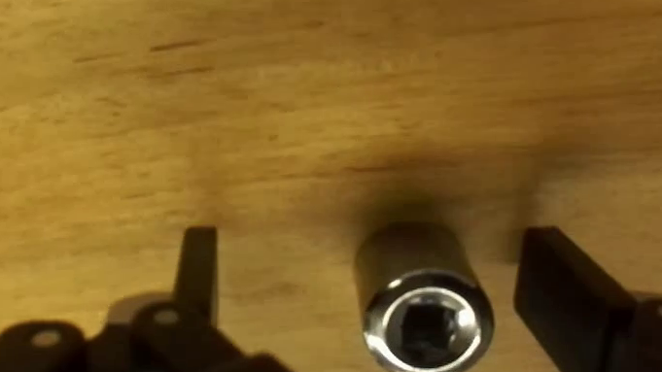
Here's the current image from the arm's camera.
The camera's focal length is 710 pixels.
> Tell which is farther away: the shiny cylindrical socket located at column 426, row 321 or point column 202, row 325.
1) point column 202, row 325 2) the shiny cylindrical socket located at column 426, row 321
2
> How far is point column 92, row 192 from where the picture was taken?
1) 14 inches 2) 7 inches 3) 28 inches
2
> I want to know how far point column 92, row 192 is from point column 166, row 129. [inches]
1 inch.
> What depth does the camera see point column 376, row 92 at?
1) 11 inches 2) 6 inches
2
